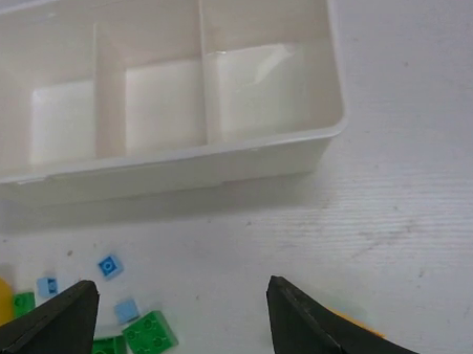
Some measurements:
From the camera's perspective, is 'to the right of the green brick at pixel (x=150, y=336)' a wrong description of where the green lego at pixel (x=24, y=300) is?

yes

If a hand at the photo's centre reaches for the green brick at pixel (x=150, y=336), does it go right or left?

left

